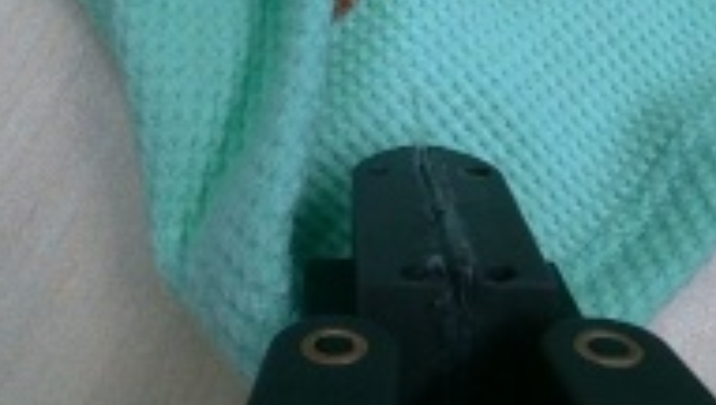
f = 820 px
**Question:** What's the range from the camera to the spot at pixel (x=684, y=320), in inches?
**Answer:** About 4.7 inches.

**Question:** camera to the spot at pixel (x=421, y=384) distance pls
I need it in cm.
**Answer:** About 7.7 centimetres.

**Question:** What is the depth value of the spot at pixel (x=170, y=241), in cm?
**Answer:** About 9.3 centimetres.

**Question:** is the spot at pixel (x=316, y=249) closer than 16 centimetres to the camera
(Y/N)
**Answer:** Y.

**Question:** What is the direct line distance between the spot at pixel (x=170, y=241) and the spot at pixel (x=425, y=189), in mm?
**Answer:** About 30 millimetres.

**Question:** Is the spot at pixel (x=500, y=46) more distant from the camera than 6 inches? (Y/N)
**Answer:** N.

